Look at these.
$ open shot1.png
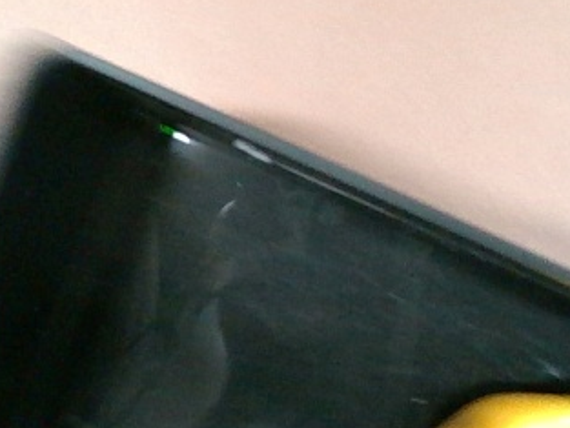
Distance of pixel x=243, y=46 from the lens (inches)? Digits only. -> 11.5
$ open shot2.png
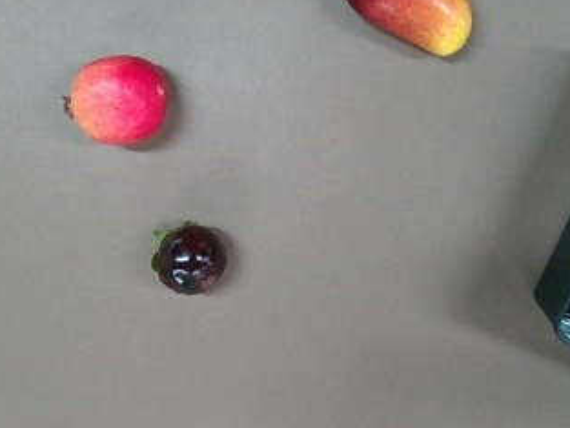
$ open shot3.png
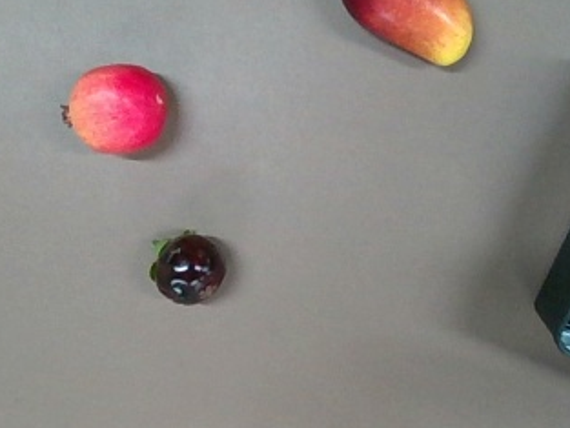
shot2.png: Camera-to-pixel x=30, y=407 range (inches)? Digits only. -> 26.2
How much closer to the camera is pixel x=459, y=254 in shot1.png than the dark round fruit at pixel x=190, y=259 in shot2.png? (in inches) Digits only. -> 12.0
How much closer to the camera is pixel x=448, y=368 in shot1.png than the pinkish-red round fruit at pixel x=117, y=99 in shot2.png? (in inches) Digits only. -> 10.7
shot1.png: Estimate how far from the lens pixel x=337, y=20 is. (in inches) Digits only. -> 11.3
